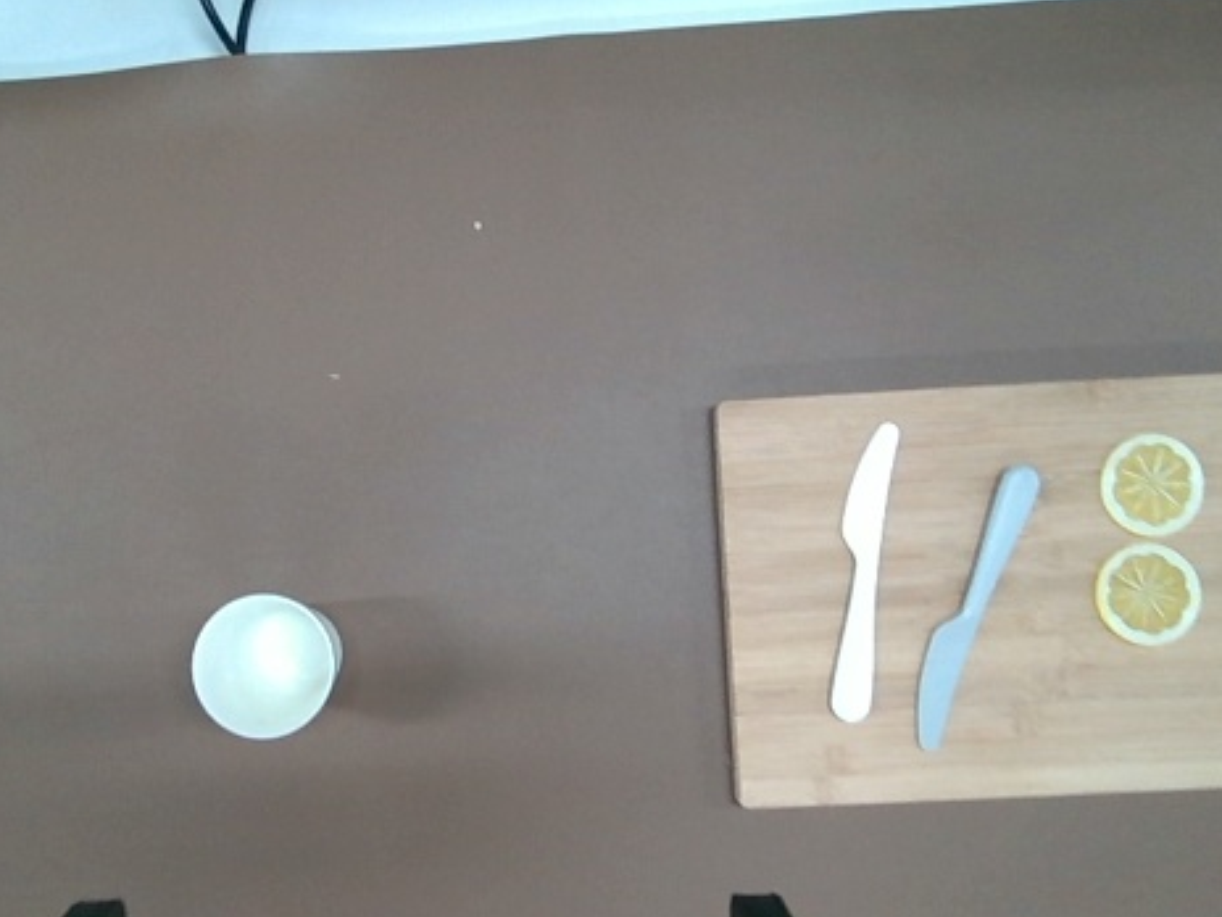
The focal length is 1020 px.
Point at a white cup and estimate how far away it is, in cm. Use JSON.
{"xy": [264, 657], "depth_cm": 54.8}
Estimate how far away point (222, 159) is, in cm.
63.2
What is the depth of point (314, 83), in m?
0.631
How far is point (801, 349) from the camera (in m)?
0.610
